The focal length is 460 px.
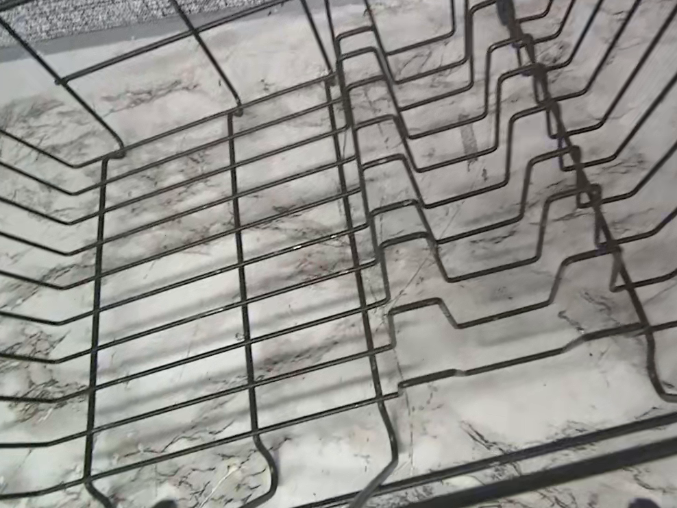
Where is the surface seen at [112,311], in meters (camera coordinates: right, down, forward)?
(-0.166, 0.041, 0.371)

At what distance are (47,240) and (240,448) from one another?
0.832ft

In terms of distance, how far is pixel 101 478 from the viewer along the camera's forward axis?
321 millimetres

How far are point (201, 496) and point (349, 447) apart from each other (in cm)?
9.7

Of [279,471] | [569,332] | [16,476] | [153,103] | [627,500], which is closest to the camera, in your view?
[627,500]

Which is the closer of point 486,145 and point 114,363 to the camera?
point 486,145

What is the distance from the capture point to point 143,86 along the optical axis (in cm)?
46.9

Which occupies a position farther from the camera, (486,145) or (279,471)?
(486,145)

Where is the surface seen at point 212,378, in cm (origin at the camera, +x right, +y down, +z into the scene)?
(-8.1, 7.8, 32.1)

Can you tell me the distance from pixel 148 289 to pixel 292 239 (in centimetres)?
11.6

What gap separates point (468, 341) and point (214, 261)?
0.636 feet

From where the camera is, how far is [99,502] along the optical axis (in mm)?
315

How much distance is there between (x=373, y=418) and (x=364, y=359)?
0.034 metres

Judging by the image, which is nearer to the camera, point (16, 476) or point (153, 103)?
point (16, 476)

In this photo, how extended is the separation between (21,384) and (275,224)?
0.715 ft

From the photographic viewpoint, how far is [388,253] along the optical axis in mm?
312

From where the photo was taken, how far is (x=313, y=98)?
1.262ft

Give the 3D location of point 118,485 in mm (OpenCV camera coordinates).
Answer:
(-139, 140, 315)

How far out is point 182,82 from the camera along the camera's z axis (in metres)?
0.450

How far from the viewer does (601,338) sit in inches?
9.70

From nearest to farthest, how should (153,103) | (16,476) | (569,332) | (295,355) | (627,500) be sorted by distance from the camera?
(627,500), (569,332), (295,355), (16,476), (153,103)

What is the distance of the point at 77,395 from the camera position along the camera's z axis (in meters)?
0.351

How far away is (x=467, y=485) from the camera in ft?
0.797
